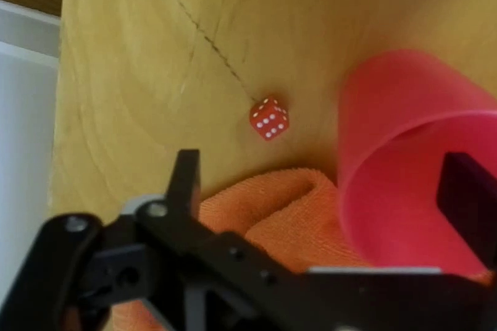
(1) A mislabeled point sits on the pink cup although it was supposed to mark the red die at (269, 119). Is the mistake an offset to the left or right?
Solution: right
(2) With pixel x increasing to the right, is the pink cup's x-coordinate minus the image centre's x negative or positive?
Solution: positive
